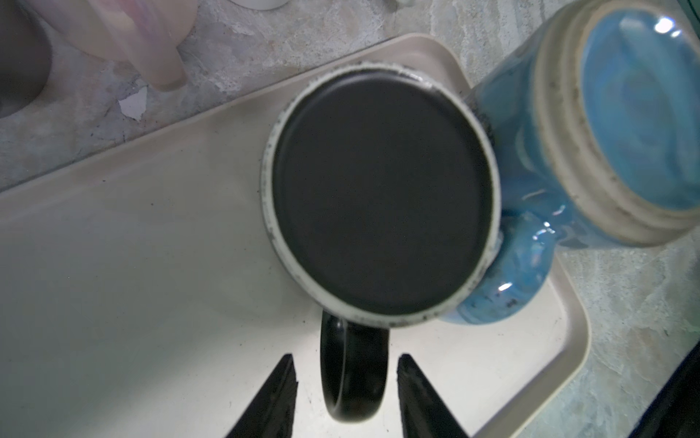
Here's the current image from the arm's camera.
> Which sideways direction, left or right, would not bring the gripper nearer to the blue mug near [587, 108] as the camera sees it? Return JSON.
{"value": "left"}
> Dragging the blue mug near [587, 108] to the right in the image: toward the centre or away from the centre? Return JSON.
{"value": "away from the centre"}
